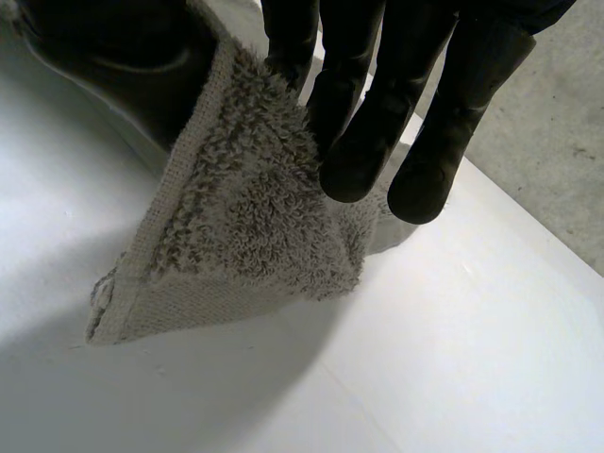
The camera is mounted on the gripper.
I need to know which of point (x=38, y=422) and point (x=27, y=212) is farther from the camera. point (x=27, y=212)
Give me the range from the camera to point (x=540, y=104). No need to be exact. Write numbers in words. fifty-three centimetres
Please tell me the depth of point (x=142, y=413) as seen from the camera. No need to be exact. Write numbers in words. ten centimetres
Measure the straight-line distance from point (x=27, y=212) to point (x=142, y=413). No need to be exact. Write numbers in words. eight centimetres
Who's farther from the camera here, point (x=300, y=340) or point (x=83, y=251)? point (x=300, y=340)
Where along the depth axis is point (x=334, y=323), counting from the camera? No need to be exact. Write numbers in words. seventeen centimetres
